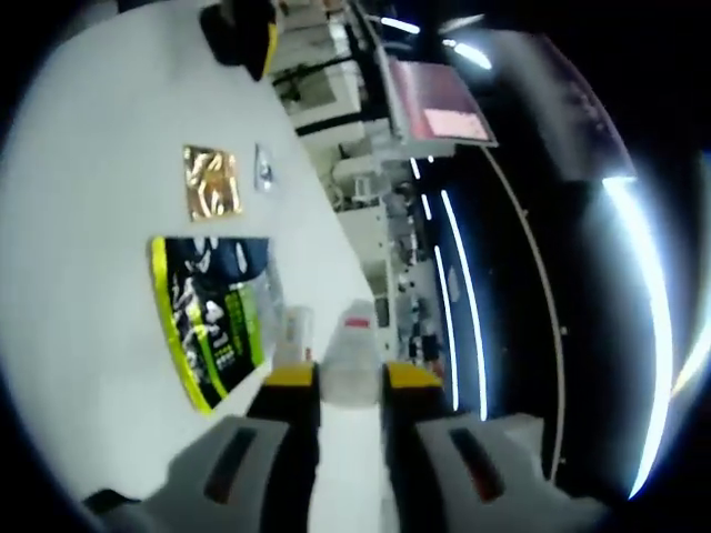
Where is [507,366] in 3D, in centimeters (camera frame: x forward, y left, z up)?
(291.0, -251.2, -169.5)

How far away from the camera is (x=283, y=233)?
282mm

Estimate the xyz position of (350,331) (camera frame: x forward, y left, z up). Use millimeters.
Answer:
(135, 2, -41)

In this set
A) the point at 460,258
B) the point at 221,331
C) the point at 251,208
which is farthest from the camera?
the point at 460,258

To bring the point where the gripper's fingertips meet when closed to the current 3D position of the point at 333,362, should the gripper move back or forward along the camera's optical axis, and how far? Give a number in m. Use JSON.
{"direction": "back", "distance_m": 0.027}

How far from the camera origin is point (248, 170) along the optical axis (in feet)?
0.693

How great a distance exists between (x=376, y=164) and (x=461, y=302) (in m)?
3.482

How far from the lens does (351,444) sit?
16.11 inches

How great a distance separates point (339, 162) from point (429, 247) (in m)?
2.790

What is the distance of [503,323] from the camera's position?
3177 mm

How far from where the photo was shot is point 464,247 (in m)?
4.586

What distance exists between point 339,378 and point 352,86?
6.529 ft

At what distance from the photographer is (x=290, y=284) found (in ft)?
0.931

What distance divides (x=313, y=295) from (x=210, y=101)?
29.7 centimetres

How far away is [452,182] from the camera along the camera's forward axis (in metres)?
4.653

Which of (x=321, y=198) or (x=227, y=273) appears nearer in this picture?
(x=227, y=273)

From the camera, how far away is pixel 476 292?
415.6cm

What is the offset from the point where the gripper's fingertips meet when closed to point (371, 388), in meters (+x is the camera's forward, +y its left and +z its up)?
(-0.033, 0.003, -0.001)

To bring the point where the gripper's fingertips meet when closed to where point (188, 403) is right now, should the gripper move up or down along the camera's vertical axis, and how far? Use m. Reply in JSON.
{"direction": "down", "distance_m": 0.035}

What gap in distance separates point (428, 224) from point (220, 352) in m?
5.276

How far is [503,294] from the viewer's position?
3.240 meters

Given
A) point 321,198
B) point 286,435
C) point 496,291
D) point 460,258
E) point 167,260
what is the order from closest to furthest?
point 286,435
point 167,260
point 321,198
point 496,291
point 460,258

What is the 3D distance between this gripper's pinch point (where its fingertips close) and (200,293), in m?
0.121

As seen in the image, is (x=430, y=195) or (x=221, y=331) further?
(x=430, y=195)

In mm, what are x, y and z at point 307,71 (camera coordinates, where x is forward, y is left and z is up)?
(1011, 272, 1136)

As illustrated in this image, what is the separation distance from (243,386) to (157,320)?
0.098 meters

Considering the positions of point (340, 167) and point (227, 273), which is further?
point (340, 167)
